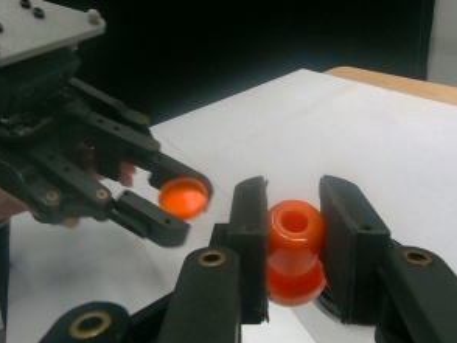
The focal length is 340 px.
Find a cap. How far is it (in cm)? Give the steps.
Pixel: (182, 199)
Opposite edges: (159, 199), (207, 199)
Span in pixels = 207 - 159 = 48 px
Actual span ~ 2.7 cm
Depth = focal length * actual span / span in pixels = 340 * 2.7 / 48 = 19.1 cm
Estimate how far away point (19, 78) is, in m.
0.152
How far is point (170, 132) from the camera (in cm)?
48.6
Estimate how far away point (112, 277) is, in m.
0.271
